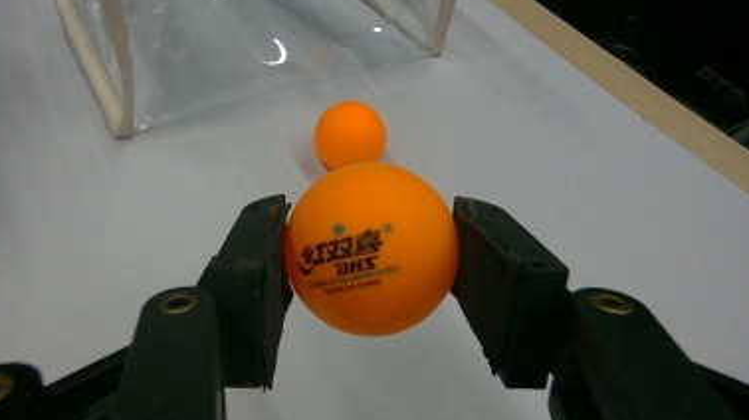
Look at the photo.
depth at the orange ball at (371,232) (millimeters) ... 71
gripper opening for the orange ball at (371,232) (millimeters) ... 31
